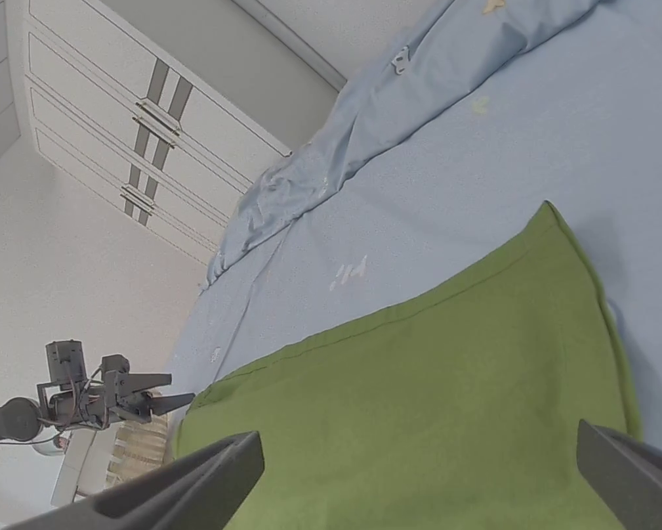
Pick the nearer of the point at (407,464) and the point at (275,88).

The point at (407,464).

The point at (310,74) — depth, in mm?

Roughly 1493 millimeters.

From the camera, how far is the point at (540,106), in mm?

Roughly 223 millimeters.

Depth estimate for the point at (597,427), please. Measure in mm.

Roughly 67 millimeters.

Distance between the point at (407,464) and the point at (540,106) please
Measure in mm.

Roughly 271 millimeters.

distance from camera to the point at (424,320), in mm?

Roughly 193 millimeters.

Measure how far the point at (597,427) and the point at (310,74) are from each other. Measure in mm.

Roughly 1713 millimeters.

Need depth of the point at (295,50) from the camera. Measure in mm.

Roughly 1467 millimeters.

